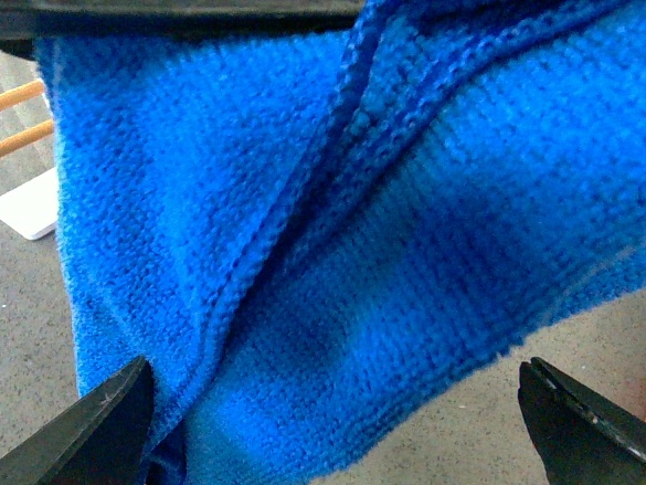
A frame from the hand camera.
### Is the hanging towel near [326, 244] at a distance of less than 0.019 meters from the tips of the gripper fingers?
No.

